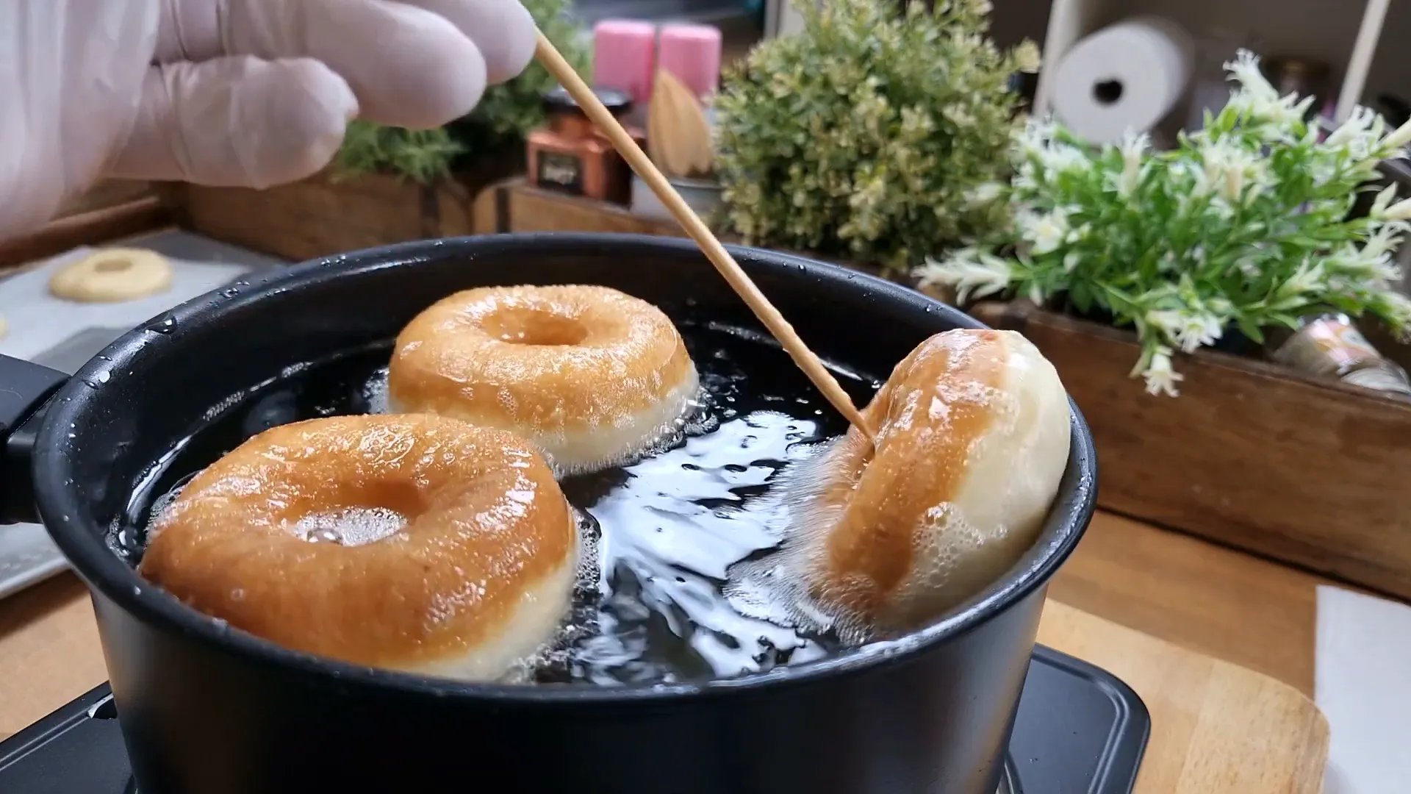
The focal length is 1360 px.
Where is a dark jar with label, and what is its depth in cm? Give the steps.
Location: (580, 150)
Edges: (553, 90), (602, 199)
Apparent size = √((602 − 553)² + (199 − 90)²) = 120 px
Real size ≈ 4.9 cm
Distance from the camera = focal length × real size ÷ apparent size = 1360 × 4.9 ÷ 120 = 55.5 cm
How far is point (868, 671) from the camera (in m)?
0.264
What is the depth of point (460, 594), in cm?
28.8
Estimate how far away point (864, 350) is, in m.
0.377
